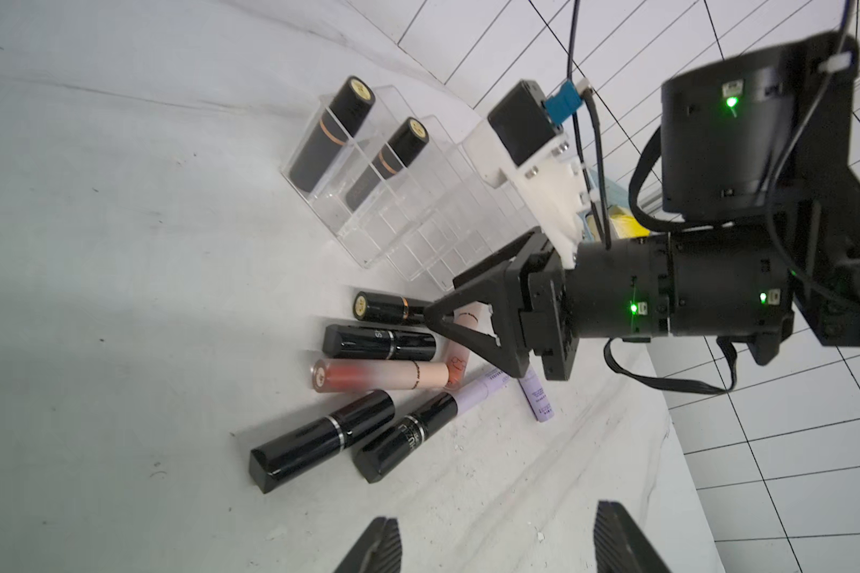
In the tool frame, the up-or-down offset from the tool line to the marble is 2.9 centimetres up.
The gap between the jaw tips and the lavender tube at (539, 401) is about 26.0 centimetres.
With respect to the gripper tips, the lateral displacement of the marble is 15.3 centimetres to the left.
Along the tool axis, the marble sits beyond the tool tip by 9.7 centimetres.
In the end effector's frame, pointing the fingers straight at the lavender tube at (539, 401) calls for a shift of 6.0 centimetres to the right and 13.1 centimetres down.
